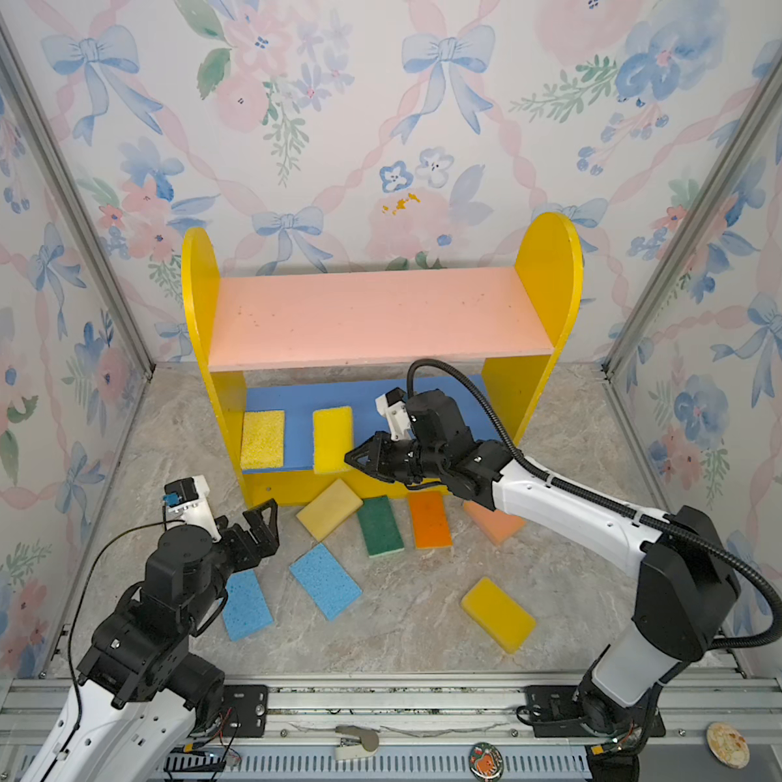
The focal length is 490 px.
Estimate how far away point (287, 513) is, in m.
0.97
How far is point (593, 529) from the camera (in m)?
0.51
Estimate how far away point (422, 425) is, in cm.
65.0
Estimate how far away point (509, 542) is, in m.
0.94
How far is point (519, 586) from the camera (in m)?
0.89
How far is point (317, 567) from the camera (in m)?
0.89
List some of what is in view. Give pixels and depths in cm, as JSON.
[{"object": "orange scrub sponge", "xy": [430, 514], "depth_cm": 96.2}, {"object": "pink upper shelf board", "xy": [494, 324], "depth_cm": 88.6}, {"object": "dark green scrub sponge", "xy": [376, 519], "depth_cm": 94.6}, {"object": "pale yellow sponge", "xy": [337, 503], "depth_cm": 96.1}]
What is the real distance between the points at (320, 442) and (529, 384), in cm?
35.2
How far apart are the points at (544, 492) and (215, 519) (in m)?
0.46
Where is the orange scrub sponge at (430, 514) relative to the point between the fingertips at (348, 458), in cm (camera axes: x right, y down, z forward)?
16.1, 12.4, 14.8
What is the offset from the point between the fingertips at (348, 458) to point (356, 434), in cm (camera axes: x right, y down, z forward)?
1.4, -4.0, 1.8
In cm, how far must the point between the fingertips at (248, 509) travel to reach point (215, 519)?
5.0
